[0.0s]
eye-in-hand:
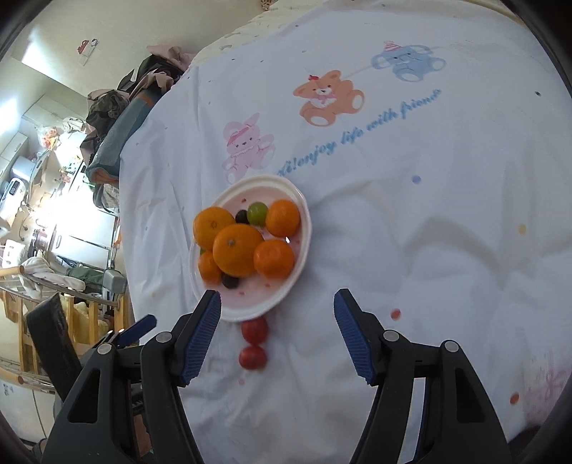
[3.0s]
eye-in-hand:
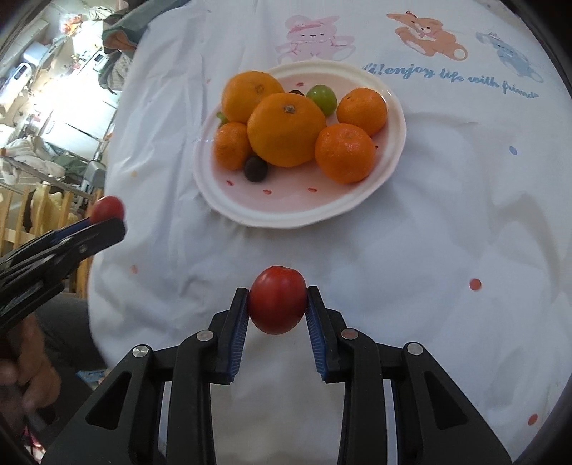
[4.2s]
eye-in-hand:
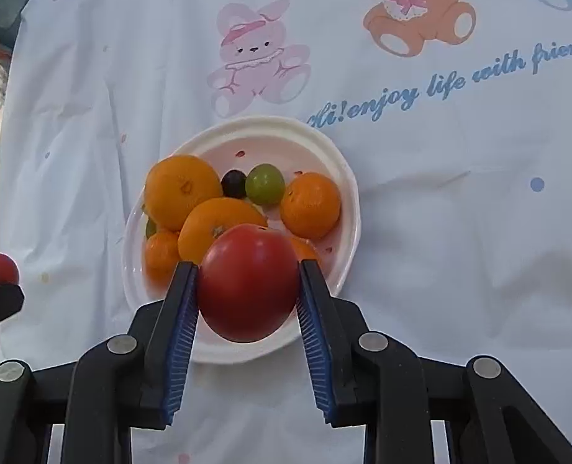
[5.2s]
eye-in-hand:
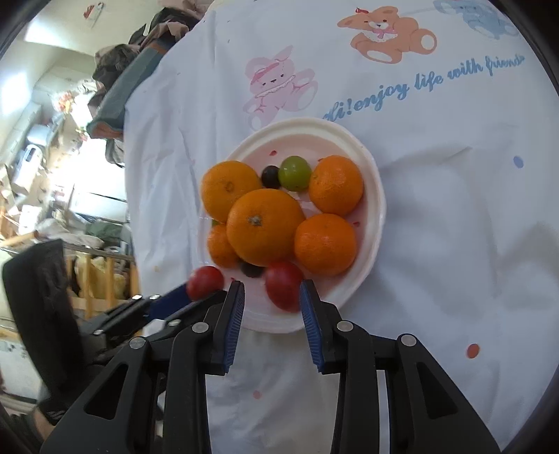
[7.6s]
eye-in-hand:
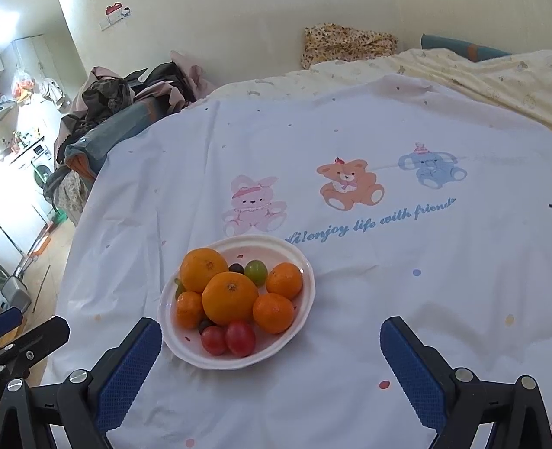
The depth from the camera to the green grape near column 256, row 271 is 323 mm.
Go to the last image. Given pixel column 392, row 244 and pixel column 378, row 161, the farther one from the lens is pixel column 378, row 161.
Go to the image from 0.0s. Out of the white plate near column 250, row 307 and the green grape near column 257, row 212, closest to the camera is the white plate.
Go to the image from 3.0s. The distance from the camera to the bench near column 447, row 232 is 120 mm.
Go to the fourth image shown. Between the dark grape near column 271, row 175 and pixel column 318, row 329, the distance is 156 mm.
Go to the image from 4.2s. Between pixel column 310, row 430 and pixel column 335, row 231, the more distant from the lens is pixel column 335, row 231.
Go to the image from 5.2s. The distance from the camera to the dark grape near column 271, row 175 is 202 mm.
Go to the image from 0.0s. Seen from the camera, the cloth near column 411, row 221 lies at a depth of 181 mm.
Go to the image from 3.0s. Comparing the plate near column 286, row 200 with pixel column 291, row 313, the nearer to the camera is pixel column 291, row 313.
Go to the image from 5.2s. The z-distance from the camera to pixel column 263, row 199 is 155 mm.
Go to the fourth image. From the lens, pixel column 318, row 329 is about 76 mm away.
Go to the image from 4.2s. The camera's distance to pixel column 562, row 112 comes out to 209 mm.
